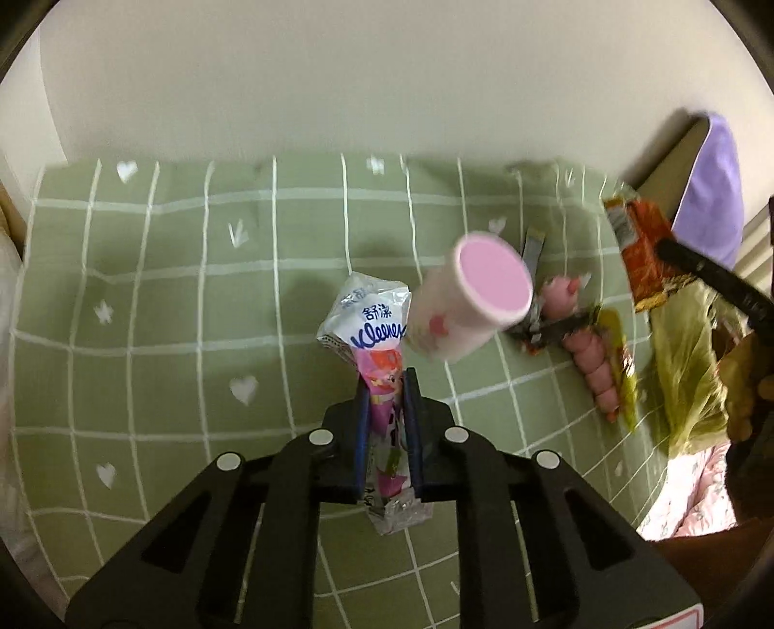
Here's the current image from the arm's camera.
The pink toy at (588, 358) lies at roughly 0.221m from the camera.
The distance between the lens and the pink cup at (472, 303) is 0.142m.
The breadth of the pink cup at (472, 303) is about 0.049m.
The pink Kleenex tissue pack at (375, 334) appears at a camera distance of 0.127m.
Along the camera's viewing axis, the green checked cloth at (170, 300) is 0.153m out.
